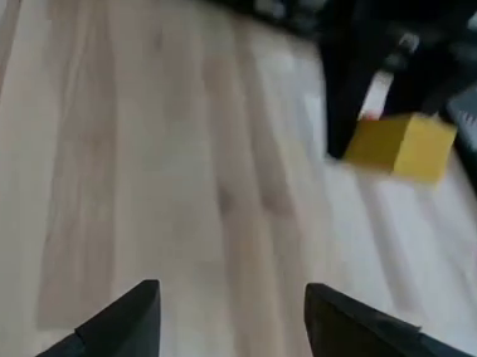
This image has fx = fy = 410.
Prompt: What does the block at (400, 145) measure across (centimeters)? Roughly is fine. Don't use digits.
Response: Three centimetres

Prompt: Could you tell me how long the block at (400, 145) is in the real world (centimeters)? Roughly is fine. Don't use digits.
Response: Five centimetres

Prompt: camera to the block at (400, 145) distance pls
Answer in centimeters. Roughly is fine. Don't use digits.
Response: Twenty-one centimetres

